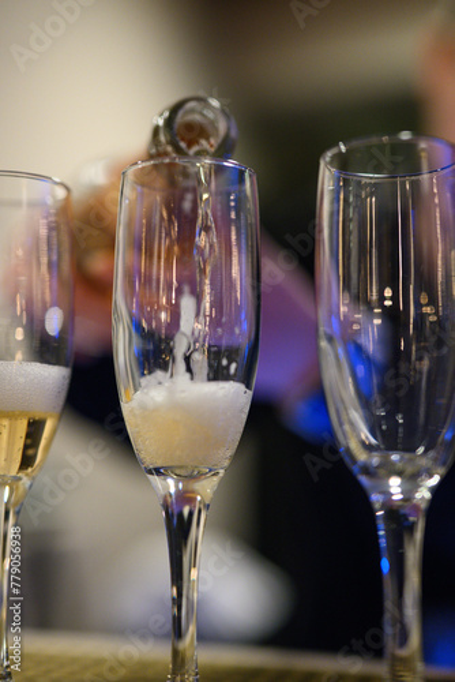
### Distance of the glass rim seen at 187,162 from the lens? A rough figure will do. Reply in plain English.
The camera is 45 centimeters from the glass rim seen at 187,162.

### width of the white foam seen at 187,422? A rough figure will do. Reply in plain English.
About 4 centimeters across.

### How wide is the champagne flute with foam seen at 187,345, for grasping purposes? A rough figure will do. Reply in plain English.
5 centimeters wide.

